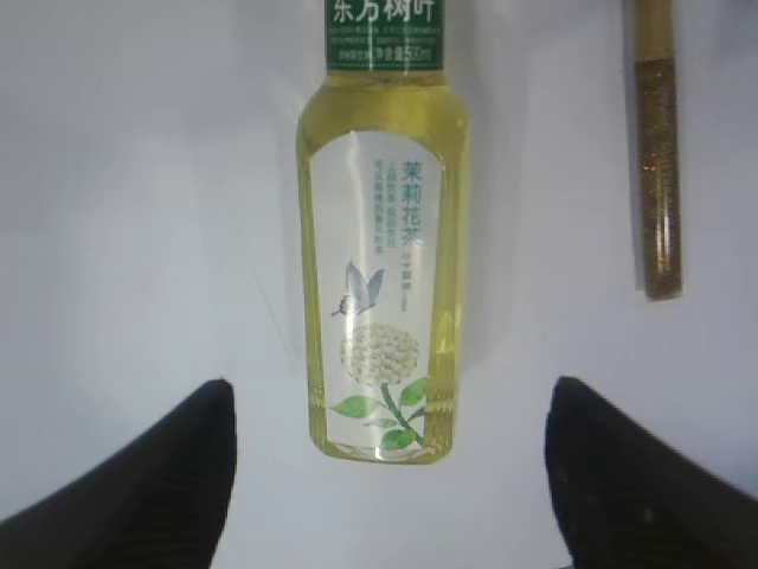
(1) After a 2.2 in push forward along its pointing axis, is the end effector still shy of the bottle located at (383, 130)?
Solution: Yes.
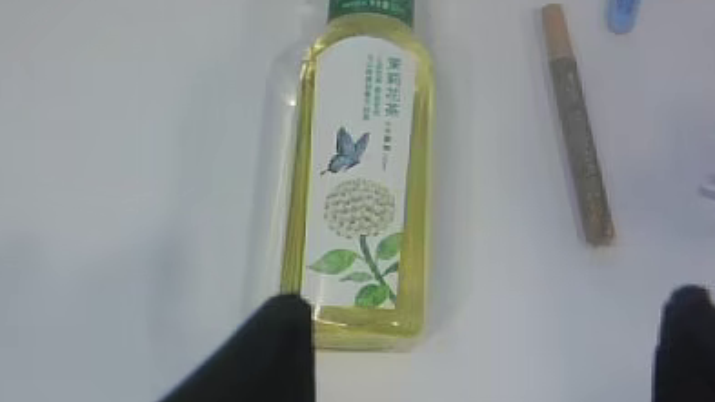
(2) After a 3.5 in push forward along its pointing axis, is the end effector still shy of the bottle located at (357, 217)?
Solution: Yes.
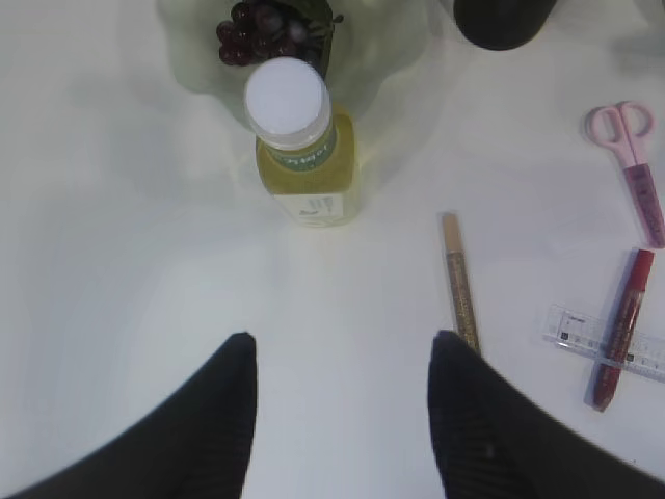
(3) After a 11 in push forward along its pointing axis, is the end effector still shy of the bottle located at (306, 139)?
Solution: No.
